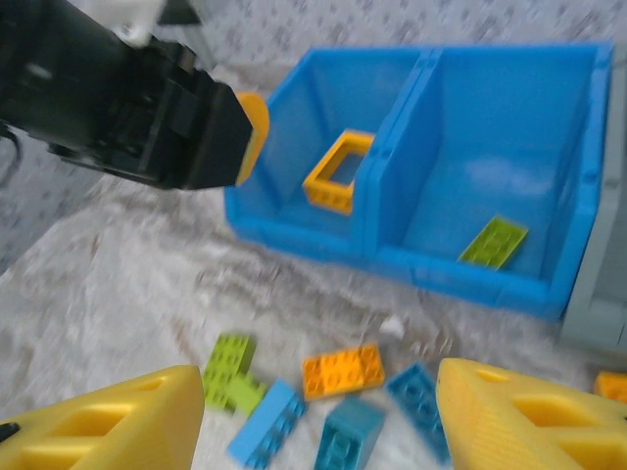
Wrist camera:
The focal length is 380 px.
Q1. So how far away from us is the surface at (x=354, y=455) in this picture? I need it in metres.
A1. 0.27 m

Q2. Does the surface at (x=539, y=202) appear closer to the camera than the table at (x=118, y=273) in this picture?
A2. yes

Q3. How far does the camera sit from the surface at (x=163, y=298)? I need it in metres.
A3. 0.42 m

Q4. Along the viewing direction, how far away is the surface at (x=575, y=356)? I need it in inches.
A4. 11 in

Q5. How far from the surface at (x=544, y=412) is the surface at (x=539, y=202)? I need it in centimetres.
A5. 36 cm

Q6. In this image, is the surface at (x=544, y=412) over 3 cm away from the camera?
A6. yes

